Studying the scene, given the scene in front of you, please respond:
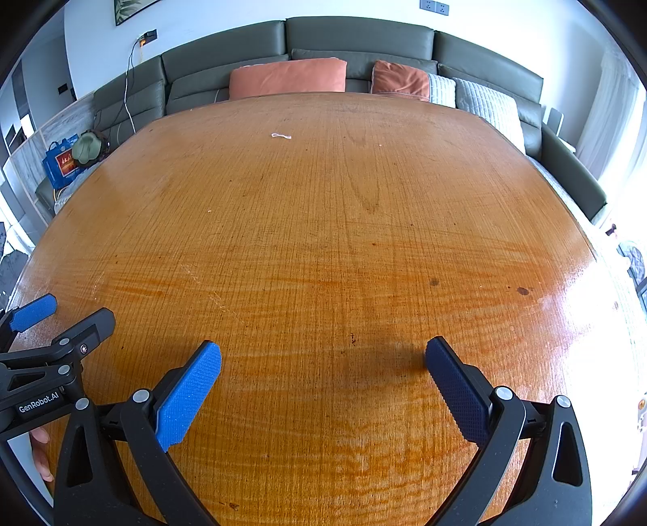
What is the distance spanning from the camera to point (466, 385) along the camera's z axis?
6.8cm

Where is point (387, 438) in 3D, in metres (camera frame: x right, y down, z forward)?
(0.027, 0.070, 0.086)

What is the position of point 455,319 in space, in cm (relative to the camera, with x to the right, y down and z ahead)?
(7.1, 2.5, 11.8)

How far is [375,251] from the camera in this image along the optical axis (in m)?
0.146

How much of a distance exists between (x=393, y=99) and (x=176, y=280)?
0.466 m

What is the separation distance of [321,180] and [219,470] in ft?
0.661

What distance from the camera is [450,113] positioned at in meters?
0.351

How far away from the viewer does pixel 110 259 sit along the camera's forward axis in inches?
5.77

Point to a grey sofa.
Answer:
(356, 45)

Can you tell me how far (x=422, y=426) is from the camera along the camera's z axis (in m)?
0.087

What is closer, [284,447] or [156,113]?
[284,447]

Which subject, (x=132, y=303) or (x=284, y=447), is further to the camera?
(x=132, y=303)

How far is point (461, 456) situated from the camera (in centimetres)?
7.6

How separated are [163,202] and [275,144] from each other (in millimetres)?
129

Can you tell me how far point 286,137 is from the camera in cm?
24.4

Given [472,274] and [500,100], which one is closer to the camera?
[472,274]

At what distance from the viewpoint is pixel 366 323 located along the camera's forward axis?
119 millimetres

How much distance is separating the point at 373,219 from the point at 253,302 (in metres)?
0.094
